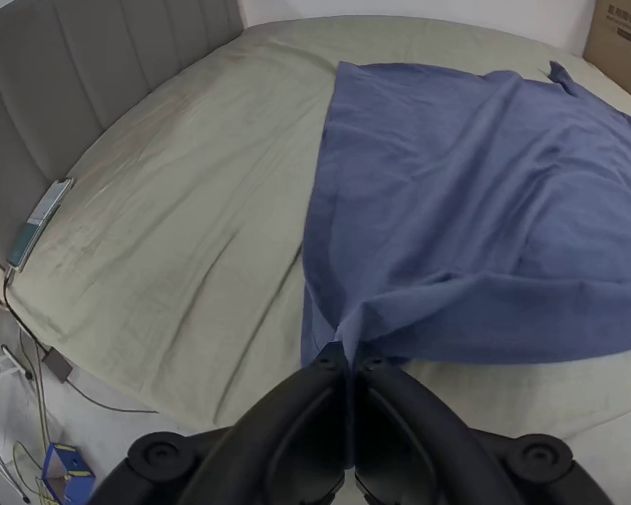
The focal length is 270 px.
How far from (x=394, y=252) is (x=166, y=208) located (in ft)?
0.667

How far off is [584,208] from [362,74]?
326mm

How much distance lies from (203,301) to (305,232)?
0.085m

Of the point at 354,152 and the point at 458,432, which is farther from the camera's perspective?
the point at 354,152

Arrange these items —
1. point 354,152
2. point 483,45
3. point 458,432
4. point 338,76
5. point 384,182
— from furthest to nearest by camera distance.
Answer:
point 483,45
point 338,76
point 354,152
point 384,182
point 458,432

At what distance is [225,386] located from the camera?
139 millimetres

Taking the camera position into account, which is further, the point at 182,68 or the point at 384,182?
the point at 182,68

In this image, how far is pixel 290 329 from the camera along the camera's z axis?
0.510 ft

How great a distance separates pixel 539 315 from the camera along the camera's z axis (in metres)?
0.121

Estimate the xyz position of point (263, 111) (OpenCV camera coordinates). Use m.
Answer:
(-0.071, -0.176, 0.312)

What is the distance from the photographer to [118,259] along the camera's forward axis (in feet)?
0.661

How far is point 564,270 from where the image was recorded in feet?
0.437

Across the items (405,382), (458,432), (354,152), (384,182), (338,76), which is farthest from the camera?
(338,76)

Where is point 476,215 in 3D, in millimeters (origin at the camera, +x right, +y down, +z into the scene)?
(116, -26, 172)

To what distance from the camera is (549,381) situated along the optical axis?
0.367 feet

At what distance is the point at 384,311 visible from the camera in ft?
0.417

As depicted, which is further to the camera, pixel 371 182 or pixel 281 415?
pixel 371 182

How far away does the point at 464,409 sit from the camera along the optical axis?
4.67 inches

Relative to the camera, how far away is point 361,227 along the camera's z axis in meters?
0.184

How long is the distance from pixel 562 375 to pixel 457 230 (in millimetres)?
124

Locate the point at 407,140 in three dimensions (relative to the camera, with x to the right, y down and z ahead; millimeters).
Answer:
(85, -106, 233)

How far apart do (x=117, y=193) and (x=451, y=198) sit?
340 mm

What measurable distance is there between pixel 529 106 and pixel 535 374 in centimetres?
34.2
